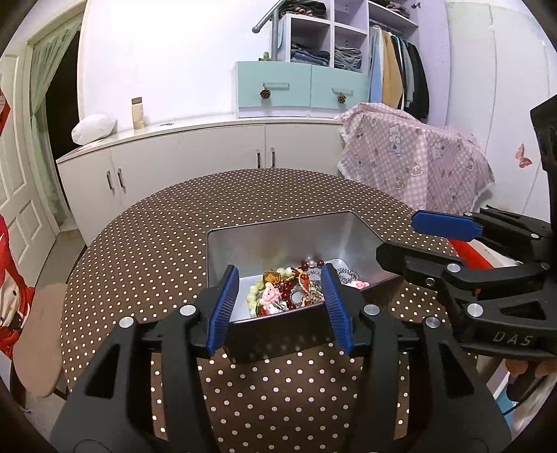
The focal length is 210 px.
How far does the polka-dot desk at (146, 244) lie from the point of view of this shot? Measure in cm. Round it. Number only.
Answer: 25
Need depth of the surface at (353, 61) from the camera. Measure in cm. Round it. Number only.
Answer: 95
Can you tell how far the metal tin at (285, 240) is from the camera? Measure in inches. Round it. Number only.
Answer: 8
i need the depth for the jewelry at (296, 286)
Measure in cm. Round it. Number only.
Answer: 20
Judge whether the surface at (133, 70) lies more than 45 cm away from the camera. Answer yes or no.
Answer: yes
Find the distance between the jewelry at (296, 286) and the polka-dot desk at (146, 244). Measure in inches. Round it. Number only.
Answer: 8
